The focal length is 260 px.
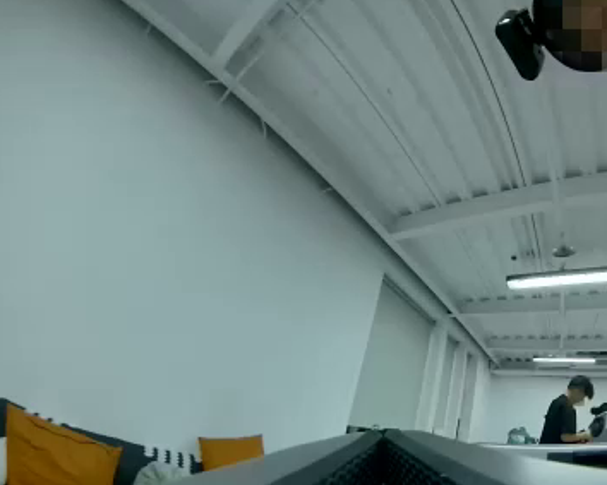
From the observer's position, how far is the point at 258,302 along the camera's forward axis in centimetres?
163.4

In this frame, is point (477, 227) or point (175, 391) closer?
point (175, 391)

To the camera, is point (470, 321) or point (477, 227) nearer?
point (477, 227)

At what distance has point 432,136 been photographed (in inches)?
64.13

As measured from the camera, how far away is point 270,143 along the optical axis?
1989 millimetres

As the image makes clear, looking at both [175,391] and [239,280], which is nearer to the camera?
[175,391]

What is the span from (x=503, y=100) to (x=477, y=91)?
15.9 cm

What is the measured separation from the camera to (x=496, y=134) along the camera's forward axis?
4.528 ft

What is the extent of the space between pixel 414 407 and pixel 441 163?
2864 millimetres

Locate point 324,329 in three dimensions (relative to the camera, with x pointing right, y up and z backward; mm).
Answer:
(145, -656, -1887)

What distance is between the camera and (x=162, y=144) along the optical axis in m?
1.50

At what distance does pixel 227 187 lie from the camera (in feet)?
5.59

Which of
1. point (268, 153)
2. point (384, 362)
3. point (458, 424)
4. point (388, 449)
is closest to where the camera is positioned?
point (388, 449)

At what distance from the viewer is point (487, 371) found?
360.8 centimetres

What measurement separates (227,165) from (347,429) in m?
2.24

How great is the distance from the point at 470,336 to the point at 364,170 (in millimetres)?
3470

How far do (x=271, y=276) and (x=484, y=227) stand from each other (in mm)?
1895

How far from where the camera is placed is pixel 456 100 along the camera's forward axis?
136.6 cm

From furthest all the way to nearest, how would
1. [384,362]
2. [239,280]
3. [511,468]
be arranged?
[384,362] → [239,280] → [511,468]

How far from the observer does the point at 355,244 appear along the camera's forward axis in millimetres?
2326

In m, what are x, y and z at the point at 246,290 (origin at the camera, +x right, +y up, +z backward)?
(-0.358, -0.284, -1.610)

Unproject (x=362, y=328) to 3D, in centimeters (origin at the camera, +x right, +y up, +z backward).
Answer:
(50.1, -74.6, -213.6)

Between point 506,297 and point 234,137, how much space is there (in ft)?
11.53
